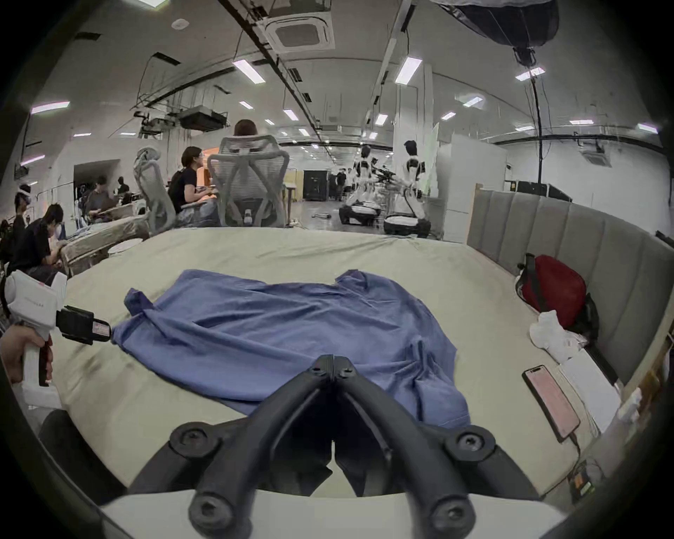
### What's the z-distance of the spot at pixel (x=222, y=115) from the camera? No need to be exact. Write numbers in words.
four hundred seventy-nine centimetres

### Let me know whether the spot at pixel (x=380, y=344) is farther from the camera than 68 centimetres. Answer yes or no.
no

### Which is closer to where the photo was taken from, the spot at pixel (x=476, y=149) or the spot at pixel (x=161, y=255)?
the spot at pixel (x=161, y=255)

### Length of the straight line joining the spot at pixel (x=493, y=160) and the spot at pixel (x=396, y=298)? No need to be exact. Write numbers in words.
three hundred thirty-two centimetres

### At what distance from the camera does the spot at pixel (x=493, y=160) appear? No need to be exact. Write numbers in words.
two hundred thirteen centimetres

